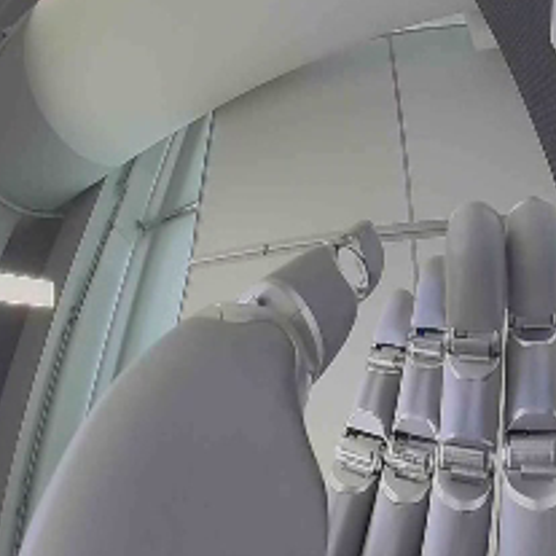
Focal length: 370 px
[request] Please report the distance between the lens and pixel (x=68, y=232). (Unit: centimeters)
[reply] 199.3
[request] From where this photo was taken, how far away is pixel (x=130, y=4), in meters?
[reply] 1.231
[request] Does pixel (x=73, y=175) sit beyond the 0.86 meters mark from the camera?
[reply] Yes.
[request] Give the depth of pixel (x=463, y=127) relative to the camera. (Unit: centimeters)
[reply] 131.5
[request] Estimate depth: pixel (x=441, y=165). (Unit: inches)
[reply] 50.3
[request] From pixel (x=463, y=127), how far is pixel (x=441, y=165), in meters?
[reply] 0.189
